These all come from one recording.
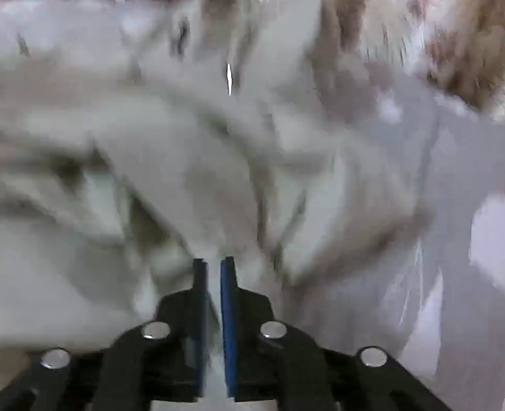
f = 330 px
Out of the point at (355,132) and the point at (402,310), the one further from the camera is the point at (355,132).
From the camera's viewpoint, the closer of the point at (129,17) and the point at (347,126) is the point at (347,126).
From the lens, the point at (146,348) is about 3 inches away.
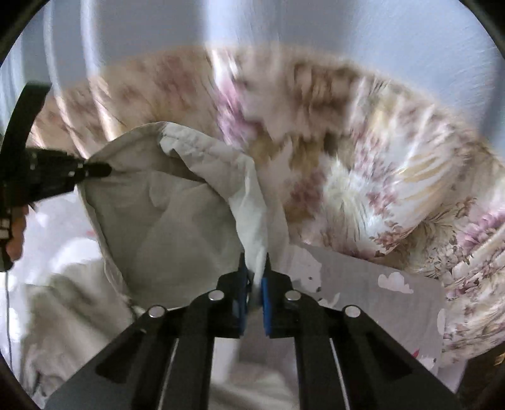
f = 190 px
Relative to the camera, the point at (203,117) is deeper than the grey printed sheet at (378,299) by 5 inches.
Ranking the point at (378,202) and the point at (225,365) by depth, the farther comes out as the point at (378,202).
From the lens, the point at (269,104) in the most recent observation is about 8 inches away.
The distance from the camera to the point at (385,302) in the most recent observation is 8 inches.
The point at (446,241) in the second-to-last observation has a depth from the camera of 9 inches.
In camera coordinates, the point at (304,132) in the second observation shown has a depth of 10 inches.
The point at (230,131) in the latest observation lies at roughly 10 inches from the camera.
